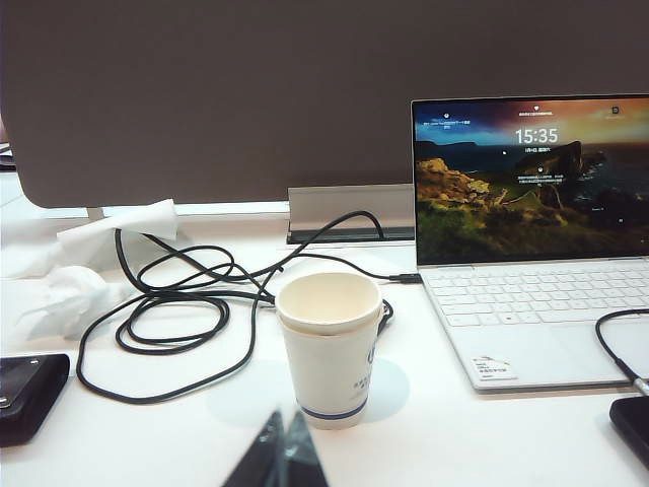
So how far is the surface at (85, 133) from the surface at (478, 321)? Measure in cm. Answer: 61.7
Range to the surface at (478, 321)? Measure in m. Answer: 0.437
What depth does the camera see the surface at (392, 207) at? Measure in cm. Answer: 71.1
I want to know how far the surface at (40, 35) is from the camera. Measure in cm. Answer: 63.5
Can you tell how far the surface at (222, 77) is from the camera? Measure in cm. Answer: 66.4
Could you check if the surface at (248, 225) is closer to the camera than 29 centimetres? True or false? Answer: False.
